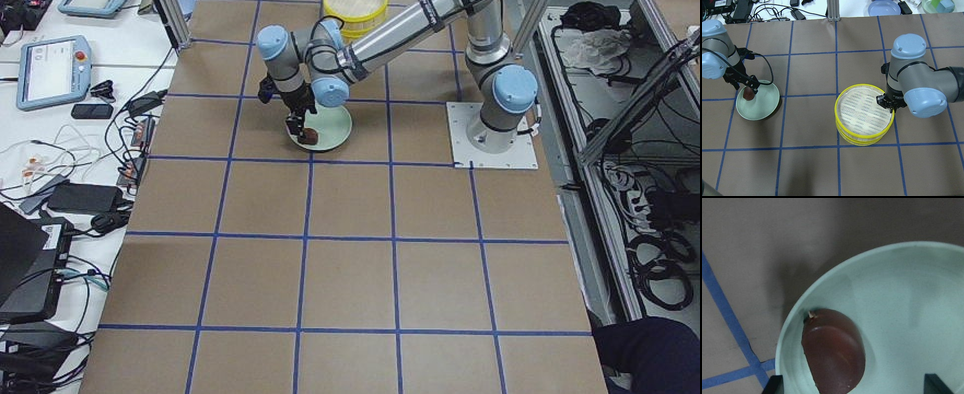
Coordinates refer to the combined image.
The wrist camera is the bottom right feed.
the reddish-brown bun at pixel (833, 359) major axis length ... 6.4 centimetres
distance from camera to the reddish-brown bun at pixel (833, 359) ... 15.5 centimetres
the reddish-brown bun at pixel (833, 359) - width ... 4.0 centimetres
